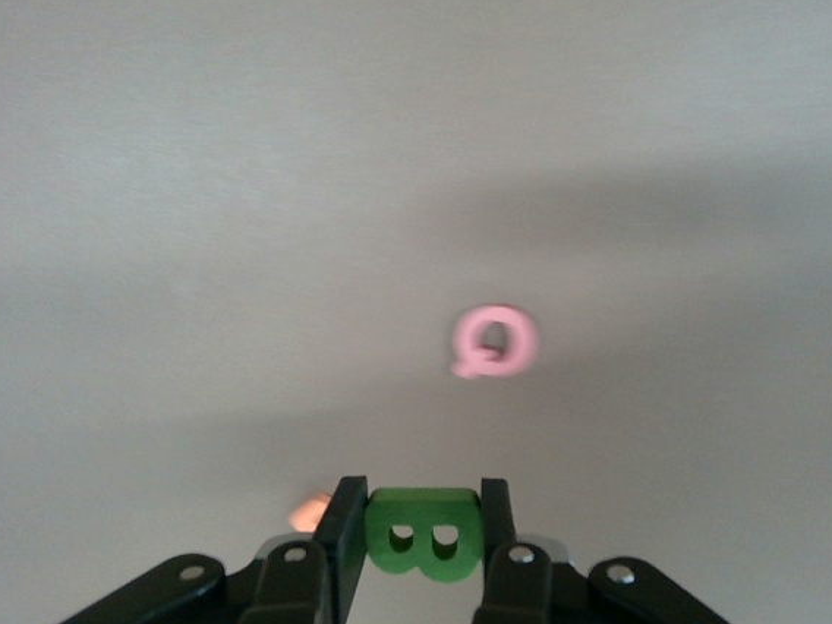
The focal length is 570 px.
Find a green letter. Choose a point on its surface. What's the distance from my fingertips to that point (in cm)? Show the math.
Where the fingertips would meet: pixel (421, 529), depth ≈ 16.4 cm
Green letter: pixel (421, 533), depth ≈ 14.9 cm
Ahead = object depth - fingertip depth = 14.9 - 16.4 = -1.5 cm
Right of the fingertips ≈ 0.1 cm
Down from the fingertips ≈ -0.5 cm
Distance = sqrt(ahead^2 + right^2 + down^2) = sqrt((-1.5)^2 + 0.1^2 + (-0.5)^2) = 1.6 cm
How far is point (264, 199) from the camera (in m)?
0.242
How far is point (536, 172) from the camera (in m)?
0.240
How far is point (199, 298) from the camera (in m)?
0.252
